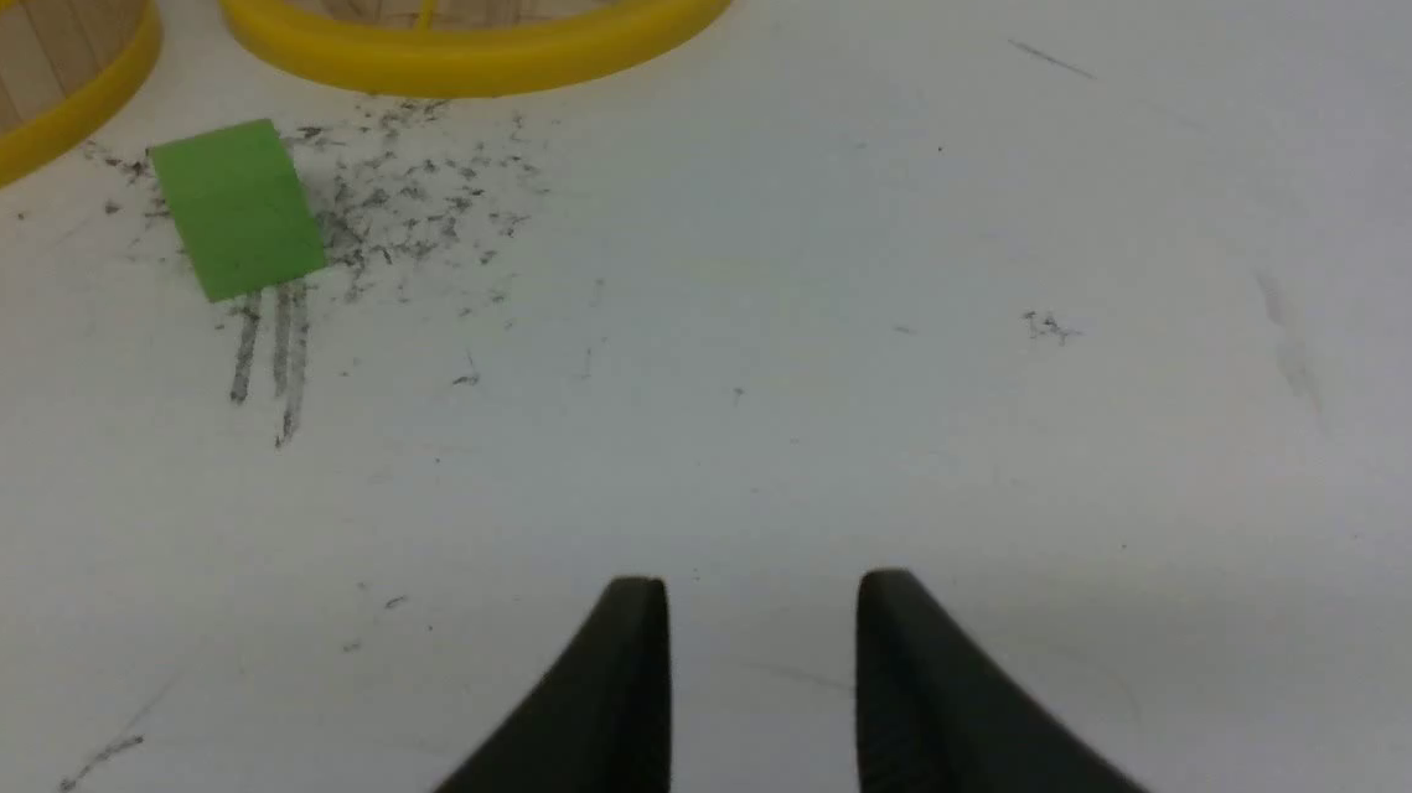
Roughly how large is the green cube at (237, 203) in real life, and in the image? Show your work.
True size: about 4.7 cm
Edges: (211, 133), (269, 285)
Size in pixels = sqrt((269 - 211)^2 + (285 - 133)^2) = 163 px
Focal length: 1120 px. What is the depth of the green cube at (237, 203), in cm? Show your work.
Distance from the camera = focal length * true size / size in pixels = 1120 * 4.7 / 163 = 32.3 cm
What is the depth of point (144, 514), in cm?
27.9
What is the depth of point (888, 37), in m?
0.453
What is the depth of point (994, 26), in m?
0.459
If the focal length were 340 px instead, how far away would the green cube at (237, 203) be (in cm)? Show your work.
Distance from the camera = focal length * true size / size in pixels = 340 * 4.7 / 163 = 9.8 cm
